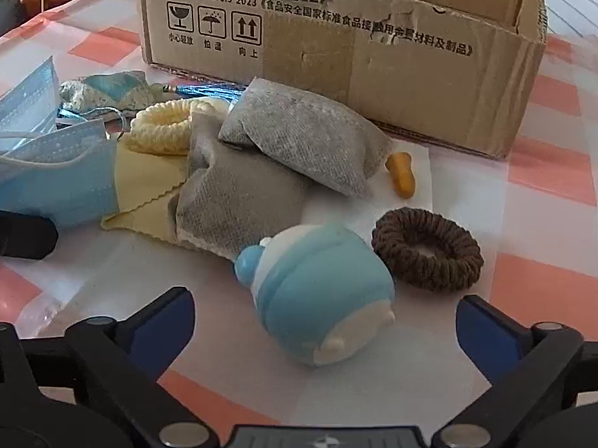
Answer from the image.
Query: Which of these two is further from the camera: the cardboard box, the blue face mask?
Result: the cardboard box
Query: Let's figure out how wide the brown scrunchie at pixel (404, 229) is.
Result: approximately 4.7 centimeters
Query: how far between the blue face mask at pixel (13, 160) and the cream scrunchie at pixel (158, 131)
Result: approximately 8.3 centimeters
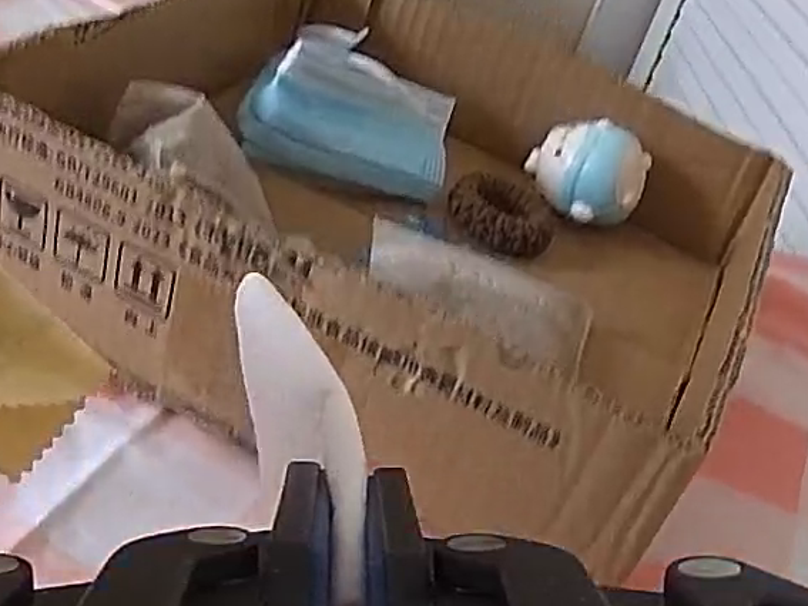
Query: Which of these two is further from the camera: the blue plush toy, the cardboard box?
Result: the blue plush toy
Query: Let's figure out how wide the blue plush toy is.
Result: approximately 5.0 centimeters
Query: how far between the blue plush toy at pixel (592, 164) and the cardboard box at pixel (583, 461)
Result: approximately 20.7 centimeters
